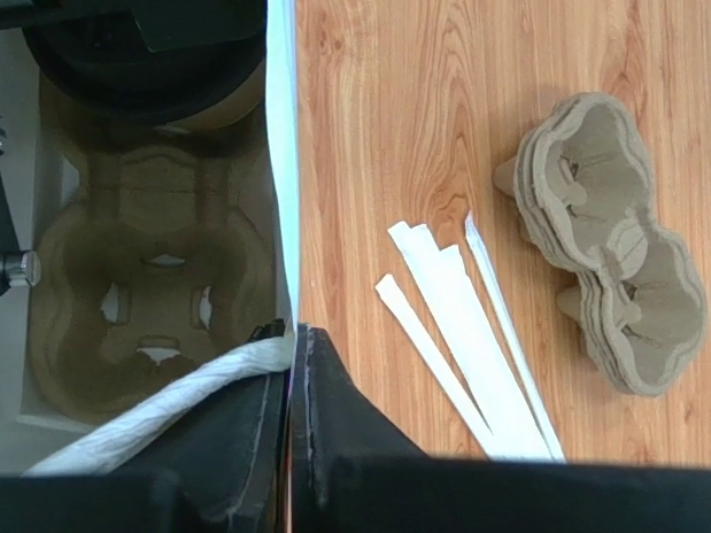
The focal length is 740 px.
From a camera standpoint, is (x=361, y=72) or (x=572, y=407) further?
(x=572, y=407)

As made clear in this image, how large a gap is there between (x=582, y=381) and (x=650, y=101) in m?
0.237

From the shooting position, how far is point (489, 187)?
527 mm

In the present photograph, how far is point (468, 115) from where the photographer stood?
51.5 centimetres

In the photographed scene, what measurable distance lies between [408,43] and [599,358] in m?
0.250

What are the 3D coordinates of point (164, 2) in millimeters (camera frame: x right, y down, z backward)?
(-32, -45, -122)

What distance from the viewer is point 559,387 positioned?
1.867ft

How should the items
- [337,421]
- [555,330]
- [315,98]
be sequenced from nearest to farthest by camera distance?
[337,421]
[315,98]
[555,330]

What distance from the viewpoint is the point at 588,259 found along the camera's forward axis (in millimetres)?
496

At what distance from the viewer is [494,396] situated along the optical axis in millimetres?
526

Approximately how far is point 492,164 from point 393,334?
143mm

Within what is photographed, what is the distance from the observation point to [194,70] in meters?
0.229

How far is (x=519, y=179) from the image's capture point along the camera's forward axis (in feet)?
1.565

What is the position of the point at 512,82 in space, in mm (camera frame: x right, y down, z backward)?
(111, -131, -537)

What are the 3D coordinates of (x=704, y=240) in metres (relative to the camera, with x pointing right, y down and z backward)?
(0.301, -0.023, -0.671)

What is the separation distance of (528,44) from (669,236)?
6.65 inches

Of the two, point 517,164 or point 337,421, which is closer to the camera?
point 337,421

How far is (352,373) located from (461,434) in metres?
0.102

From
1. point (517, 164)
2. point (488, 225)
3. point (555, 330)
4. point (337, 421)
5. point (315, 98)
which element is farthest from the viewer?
point (555, 330)

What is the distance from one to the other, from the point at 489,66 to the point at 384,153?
11.4 cm

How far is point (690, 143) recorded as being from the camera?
0.659 metres

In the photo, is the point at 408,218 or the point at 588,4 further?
the point at 588,4

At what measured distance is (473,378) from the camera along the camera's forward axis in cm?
51.6
